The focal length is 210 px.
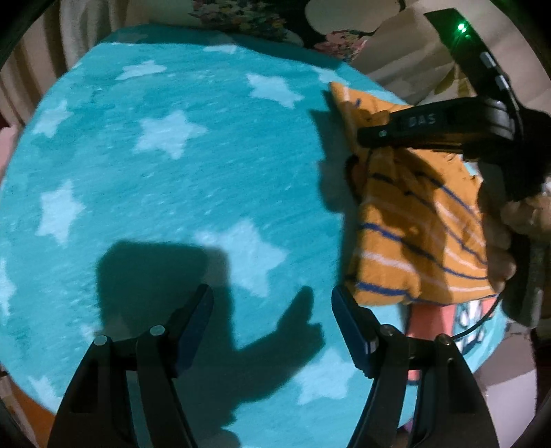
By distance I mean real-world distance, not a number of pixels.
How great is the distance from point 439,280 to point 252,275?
18.0 cm

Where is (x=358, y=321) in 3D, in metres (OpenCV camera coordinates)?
(0.037, 0.039, 0.080)

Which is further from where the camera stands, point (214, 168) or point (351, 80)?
point (351, 80)

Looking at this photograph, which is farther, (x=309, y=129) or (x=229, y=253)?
(x=309, y=129)

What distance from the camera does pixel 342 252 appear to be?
161 millimetres

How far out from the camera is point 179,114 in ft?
0.48

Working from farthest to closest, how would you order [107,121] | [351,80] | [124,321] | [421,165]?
[351,80] → [421,165] → [107,121] → [124,321]

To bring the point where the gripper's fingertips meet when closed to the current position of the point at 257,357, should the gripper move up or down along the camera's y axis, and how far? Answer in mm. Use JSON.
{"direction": "down", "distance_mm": 50}

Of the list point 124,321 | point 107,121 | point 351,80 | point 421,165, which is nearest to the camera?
point 124,321

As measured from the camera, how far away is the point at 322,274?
0.496 ft

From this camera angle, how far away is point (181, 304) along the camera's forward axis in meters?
0.12

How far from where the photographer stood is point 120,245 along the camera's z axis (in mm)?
113

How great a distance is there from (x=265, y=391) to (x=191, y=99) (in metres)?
0.24

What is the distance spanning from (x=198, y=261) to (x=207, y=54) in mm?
227

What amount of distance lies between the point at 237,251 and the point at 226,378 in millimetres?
88

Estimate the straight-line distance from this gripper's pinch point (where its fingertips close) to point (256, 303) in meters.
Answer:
0.02

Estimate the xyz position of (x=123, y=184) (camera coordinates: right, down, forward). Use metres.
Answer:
(-0.107, -0.033, 0.121)

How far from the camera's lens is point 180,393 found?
10.0cm

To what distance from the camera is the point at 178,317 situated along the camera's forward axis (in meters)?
0.08

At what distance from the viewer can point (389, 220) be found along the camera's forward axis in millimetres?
148

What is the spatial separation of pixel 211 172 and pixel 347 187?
116 mm

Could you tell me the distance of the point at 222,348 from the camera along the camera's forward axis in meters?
0.12

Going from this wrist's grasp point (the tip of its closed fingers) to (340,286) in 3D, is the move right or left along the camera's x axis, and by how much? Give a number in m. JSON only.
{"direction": "right", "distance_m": 0.037}

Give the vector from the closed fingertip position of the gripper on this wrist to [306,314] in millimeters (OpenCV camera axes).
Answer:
(24, 25, 10)

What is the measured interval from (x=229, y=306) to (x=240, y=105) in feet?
0.54

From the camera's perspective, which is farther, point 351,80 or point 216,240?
point 351,80

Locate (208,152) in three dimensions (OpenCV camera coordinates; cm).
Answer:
(-4.9, -5.8, 14.6)
